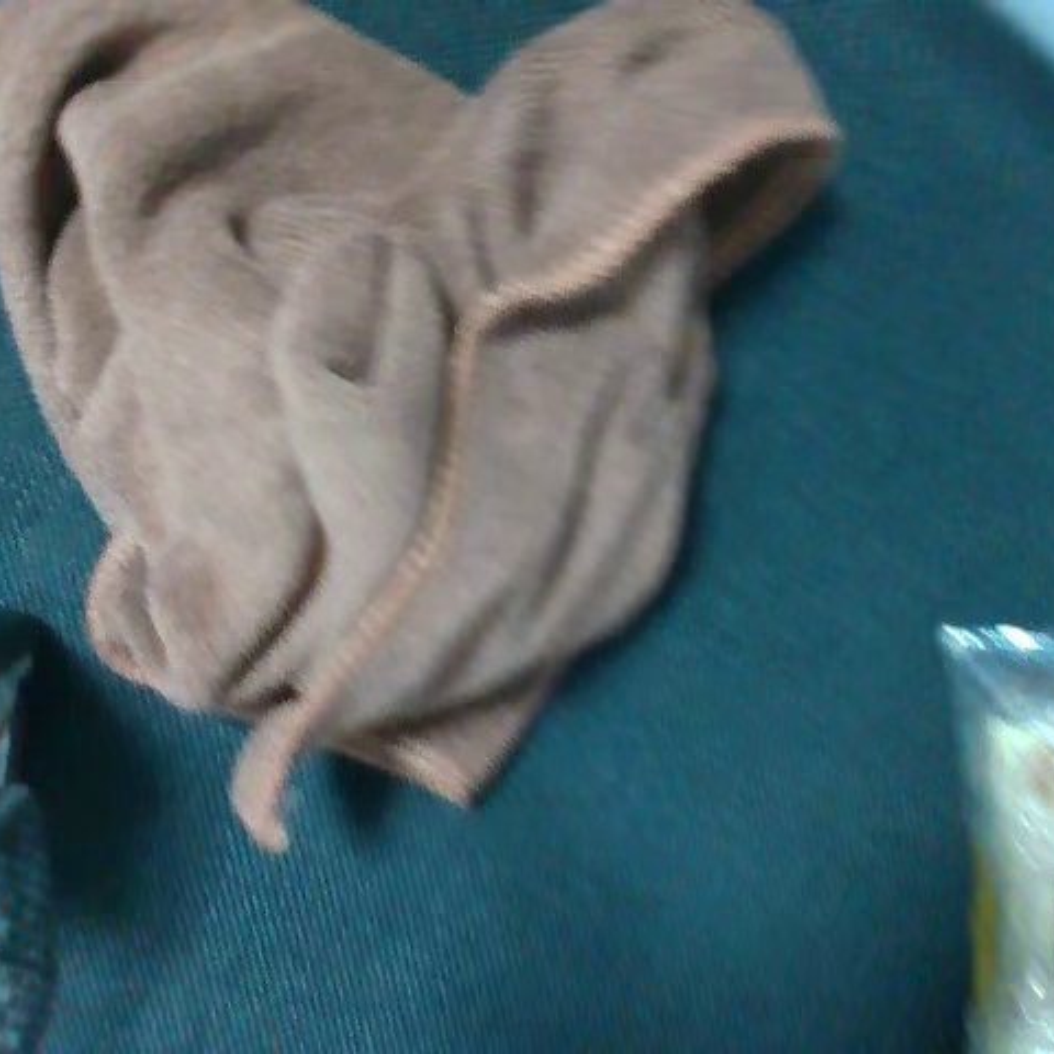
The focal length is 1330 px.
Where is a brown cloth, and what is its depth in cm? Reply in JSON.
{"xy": [361, 323], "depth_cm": 22.8}
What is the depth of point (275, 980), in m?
0.293
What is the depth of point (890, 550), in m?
0.296
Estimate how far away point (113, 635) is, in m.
0.268
